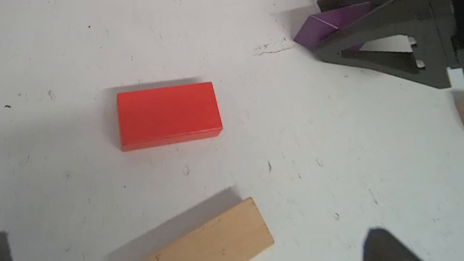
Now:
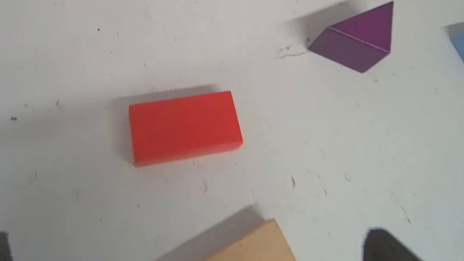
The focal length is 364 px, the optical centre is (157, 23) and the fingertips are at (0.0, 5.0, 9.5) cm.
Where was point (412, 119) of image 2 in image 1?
[380, 110]
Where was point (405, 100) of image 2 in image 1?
[374, 93]
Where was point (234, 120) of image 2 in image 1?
[215, 109]
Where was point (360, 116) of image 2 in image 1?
[332, 107]
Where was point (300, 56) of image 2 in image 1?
[277, 53]
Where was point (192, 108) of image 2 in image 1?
[176, 97]
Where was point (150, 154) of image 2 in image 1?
[136, 139]
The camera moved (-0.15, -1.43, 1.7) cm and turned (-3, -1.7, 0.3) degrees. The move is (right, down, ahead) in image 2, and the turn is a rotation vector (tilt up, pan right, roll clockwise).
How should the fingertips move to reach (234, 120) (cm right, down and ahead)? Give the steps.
Same point in image 1: (215, 109)
Lens distortion: small
With the camera's turn undone = (215, 109) rotated by (3, 1.7, -0.3) degrees = (226, 89)
Parallax in y = 89 - 120 = -31 px
Pixels from centre = 89 - 23 = 66 px
Depth = (focal length · move down - pixels from centre · move ahead) / parallax = (364 · (-1.43) - 66 · 1.7) / (-31) = (-520.52 - 112.2) / (-31) = -632.72 / (-31) = 20.4 cm
Right of the camera ≈ 4.3 cm
Down from the camera ≈ 5.1 cm
From the fingertips = (right, down, depth) - fingertips = (4.3, 5.1, 20.4) - (0.0, 5.0, 9.5) = (4.3, 0.1, 10.9) cm
If I closed now, would that point be between the fingertips? no
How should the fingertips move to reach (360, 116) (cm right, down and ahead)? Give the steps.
Same point in image 1: (332, 107)
Lens distortion: small
With the camera's turn undone = (332, 107) rotated by (3, 1.7, -0.3) degrees = (344, 87)
Parallax in y = 87 - 116 = -29 px
Pixels from centre = 87 - 23 = 64 px
Depth = (focal length · move down - pixels from centre · move ahead) / parallax = (364 · (-1.43) - 64 · 1.7) / (-29) = (-520.52 - 108.8) / (-29) = -629.32 / (-29) = 21.7 cm
Right of the camera ≈ 12.0 cm
Down from the camera ≈ 5.2 cm
From the fingertips = (right, down, depth) - fingertips = (12.0, 5.2, 21.7) - (0.0, 5.0, 9.5) = (12.0, 0.2, 12.2) cm
If I closed now, would that point be between the fingertips? no
